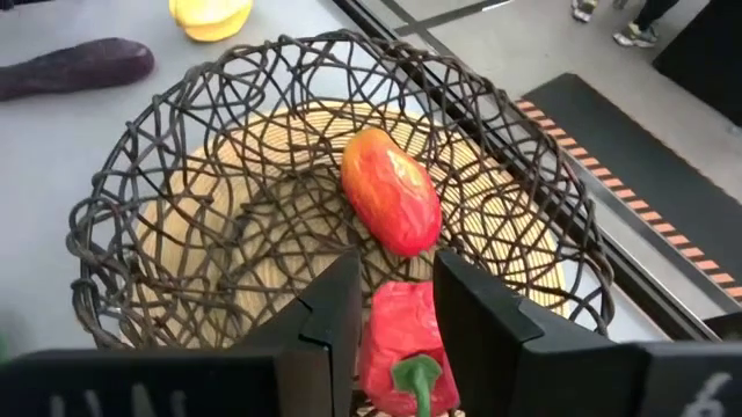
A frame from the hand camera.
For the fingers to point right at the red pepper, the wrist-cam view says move down.
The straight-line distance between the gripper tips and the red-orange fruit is 178 mm.
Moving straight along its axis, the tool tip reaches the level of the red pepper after 79 mm.
